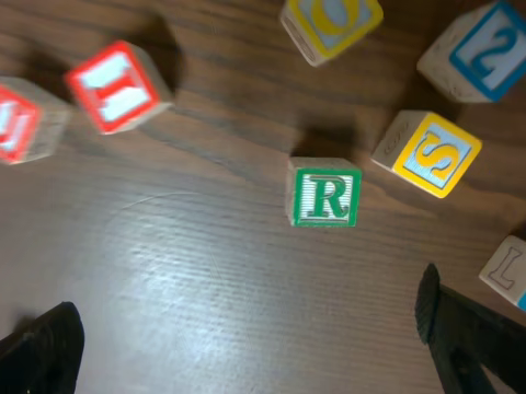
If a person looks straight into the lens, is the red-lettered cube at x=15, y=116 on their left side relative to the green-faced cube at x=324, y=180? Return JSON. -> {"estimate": "no"}
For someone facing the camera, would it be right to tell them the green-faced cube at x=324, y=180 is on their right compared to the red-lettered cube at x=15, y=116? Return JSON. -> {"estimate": "no"}
